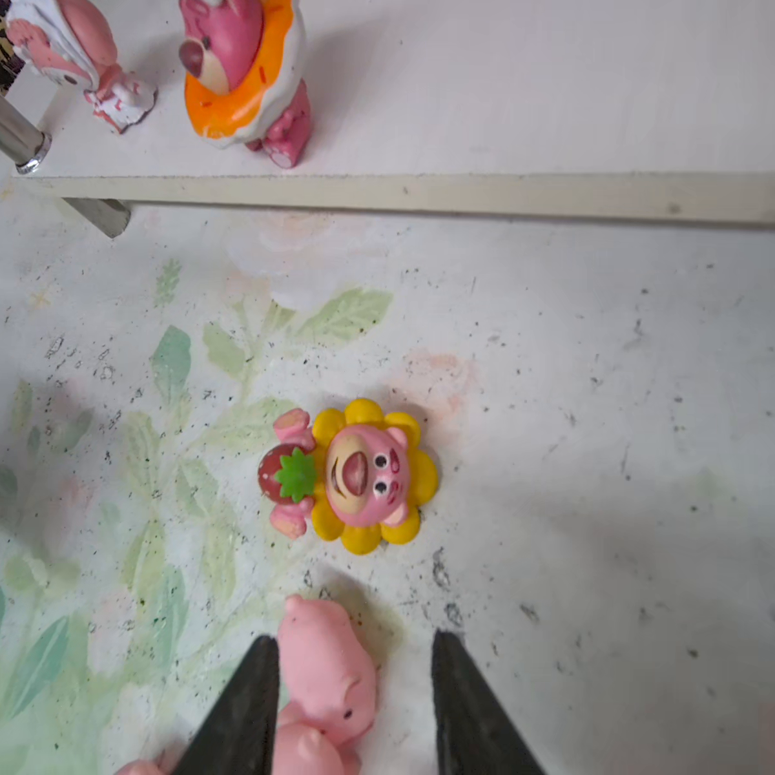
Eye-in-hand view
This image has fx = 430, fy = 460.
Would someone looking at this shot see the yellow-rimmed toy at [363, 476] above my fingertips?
Yes.
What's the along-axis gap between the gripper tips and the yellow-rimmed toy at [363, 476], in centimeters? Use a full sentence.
Counting only the direction the gripper points, the yellow-rimmed toy at [363, 476] is ahead of the jaw tips by 7.0 cm.
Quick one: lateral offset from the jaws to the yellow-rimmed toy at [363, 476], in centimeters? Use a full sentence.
The arm's lateral step to align the jaws with the yellow-rimmed toy at [363, 476] is 0.5 cm right.
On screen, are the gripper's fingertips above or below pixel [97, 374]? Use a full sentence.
The gripper's fingertips appear below pixel [97, 374] in the photo.
